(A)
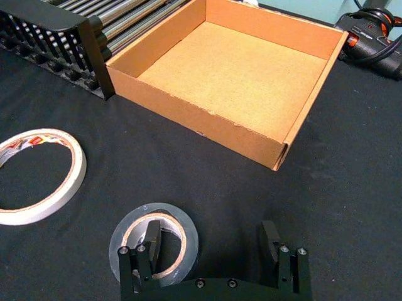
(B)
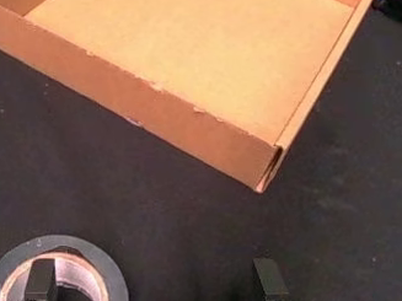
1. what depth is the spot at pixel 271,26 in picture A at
33.5cm
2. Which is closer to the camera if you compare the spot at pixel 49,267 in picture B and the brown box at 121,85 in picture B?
the spot at pixel 49,267 in picture B
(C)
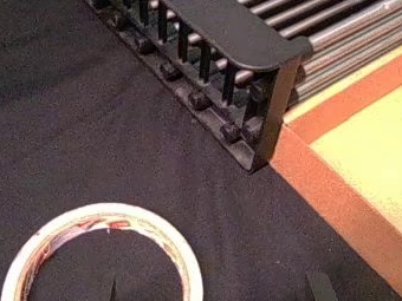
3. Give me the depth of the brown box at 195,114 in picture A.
23.1cm
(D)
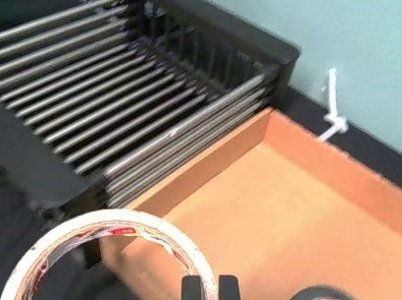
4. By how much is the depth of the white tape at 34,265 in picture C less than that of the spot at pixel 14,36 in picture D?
14.0cm
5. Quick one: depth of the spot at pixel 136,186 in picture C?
26.4cm
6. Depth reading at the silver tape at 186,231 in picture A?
17.7cm
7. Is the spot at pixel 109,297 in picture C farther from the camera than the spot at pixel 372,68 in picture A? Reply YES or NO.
NO
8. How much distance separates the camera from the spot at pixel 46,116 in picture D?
38.2cm
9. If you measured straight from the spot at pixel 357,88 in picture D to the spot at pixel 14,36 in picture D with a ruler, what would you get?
34.6cm
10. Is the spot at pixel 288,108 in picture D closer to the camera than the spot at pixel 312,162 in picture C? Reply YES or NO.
NO
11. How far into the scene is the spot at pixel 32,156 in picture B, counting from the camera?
25.3cm
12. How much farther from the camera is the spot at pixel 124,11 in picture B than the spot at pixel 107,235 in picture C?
9.5cm
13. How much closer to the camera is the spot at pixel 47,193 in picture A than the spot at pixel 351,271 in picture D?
10.1cm
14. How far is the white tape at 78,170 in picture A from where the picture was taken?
21.2cm
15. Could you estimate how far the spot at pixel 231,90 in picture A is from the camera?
28.8cm
